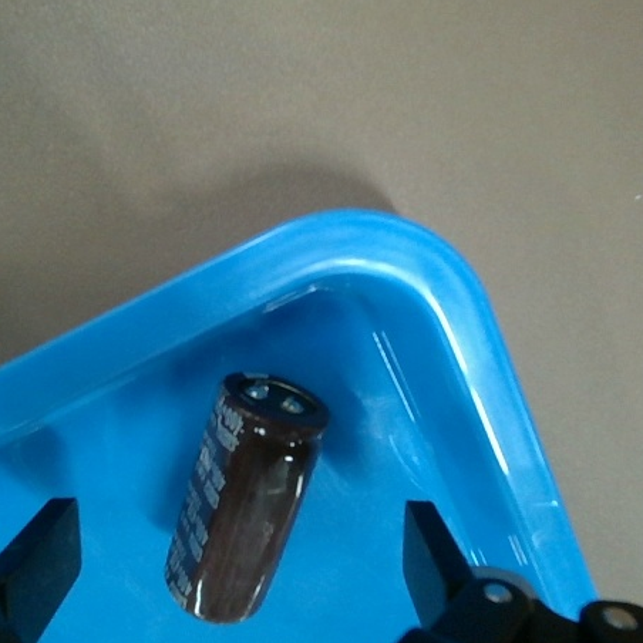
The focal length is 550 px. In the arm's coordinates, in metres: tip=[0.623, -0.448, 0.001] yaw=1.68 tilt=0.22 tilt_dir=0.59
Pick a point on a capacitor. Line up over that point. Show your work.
Capacitor: at (245, 511)
Spot straight below the gripper: (241, 531)
Error right in the image ≈ 0.002 m
Error up in the image ≈ 0.024 m
Image right, in the arm's axes = (cos(yaw), sin(yaw)) = (cos(1.68), sin(1.68)) = (-0.109, 0.994)
Image up, in the arm's axes = (-sin(yaw), cos(yaw)) = (-0.994, -0.109)
Move = error right * image right + error up * image up = 0.002 * (-0.109, 0.994) + 0.024 * (-0.994, -0.109) = (-0.024, -0.001) m
Goal = tip + move = (0.623, -0.448) + (-0.024, -0.001) = (0.599, -0.449) m
Length of the move = sqrt((-0.024)^2 + (-0.001)^2) = 0.024 m
Lined up before moving (within 0.02 m)? 0.024 >= 0.02, so no
